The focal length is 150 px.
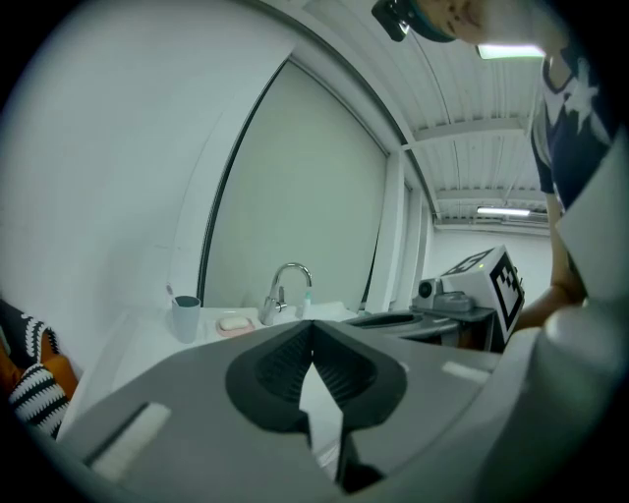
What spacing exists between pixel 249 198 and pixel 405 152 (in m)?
2.184

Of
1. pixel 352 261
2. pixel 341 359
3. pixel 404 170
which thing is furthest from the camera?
pixel 404 170

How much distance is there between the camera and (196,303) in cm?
35.9

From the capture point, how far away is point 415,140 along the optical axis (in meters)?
1.387

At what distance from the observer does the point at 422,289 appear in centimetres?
13.4

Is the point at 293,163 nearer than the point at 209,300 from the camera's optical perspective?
No

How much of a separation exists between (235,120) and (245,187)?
1.000 ft

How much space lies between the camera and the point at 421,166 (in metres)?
1.774

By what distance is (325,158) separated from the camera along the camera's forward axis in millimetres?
980

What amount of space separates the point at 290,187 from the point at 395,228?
123.0 cm

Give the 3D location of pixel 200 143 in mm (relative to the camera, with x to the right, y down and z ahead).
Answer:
(-397, -375, 379)

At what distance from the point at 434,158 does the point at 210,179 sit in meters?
2.777

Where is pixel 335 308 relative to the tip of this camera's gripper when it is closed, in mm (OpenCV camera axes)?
(129, 304, 749)

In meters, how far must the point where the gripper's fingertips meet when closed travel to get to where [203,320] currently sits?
0.499

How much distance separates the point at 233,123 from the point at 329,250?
3.048ft

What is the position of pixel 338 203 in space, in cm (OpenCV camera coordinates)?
(19.6, -35.8, 110.3)

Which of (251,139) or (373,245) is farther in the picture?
(373,245)

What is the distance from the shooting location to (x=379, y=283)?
59.04 inches

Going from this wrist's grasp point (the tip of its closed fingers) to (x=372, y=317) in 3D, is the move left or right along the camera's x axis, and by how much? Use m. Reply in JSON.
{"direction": "right", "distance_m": 0.054}

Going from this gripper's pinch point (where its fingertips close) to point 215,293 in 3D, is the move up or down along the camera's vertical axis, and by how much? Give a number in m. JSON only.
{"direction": "down", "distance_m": 0.148}

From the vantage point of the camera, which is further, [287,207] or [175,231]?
[287,207]

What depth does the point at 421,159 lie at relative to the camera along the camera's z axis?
1.658 m

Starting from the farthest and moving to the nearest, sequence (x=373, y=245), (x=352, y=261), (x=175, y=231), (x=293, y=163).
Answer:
1. (x=373, y=245)
2. (x=352, y=261)
3. (x=293, y=163)
4. (x=175, y=231)

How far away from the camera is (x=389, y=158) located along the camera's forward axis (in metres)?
1.621

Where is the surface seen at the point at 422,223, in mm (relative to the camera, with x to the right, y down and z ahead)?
(2205, -542, 2587)

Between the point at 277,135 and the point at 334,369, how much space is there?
1014 millimetres

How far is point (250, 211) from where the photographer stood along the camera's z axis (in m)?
0.689
